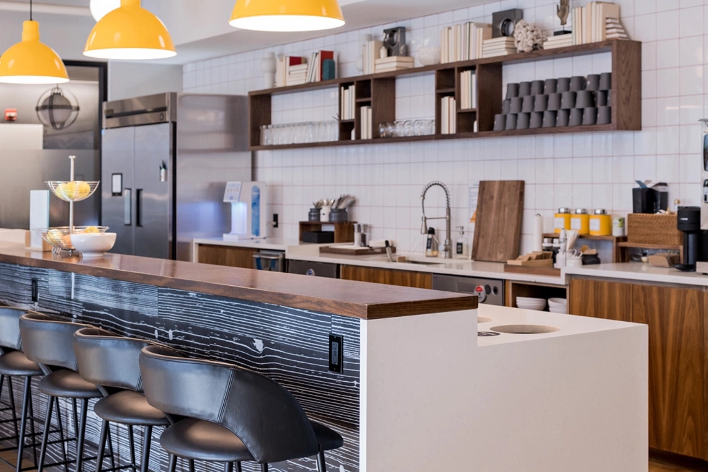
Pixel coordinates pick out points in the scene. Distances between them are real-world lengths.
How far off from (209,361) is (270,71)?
537 centimetres

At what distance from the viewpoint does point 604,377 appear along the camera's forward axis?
3150 mm

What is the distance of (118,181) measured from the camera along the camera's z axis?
8629mm

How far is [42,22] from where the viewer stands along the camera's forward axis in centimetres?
879

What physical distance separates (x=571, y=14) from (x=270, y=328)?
3026 millimetres

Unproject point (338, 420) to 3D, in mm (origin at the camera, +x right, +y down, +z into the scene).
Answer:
(-46, 536, 2952)

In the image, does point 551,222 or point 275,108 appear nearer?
point 551,222

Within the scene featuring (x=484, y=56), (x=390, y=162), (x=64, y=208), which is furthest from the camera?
(x=64, y=208)

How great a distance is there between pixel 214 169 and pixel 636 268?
4.14 meters

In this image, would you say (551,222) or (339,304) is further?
(551,222)

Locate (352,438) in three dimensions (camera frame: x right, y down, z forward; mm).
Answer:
(-3, 585, 2933)

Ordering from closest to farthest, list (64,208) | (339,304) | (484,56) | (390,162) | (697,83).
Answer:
(339,304), (697,83), (484,56), (390,162), (64,208)

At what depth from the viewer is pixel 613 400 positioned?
318cm

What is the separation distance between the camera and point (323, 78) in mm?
7179

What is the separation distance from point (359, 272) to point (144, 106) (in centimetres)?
304

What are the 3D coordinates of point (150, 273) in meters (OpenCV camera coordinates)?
(-0.73, 0.13, 3.60)

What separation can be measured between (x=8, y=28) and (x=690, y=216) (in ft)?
20.7

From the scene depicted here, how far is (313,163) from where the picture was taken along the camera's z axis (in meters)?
7.65

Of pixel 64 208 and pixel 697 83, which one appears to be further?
pixel 64 208

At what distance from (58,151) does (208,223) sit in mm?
1839

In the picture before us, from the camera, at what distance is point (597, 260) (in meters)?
5.21

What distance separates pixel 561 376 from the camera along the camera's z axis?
9.95 feet

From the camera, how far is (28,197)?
28.9ft
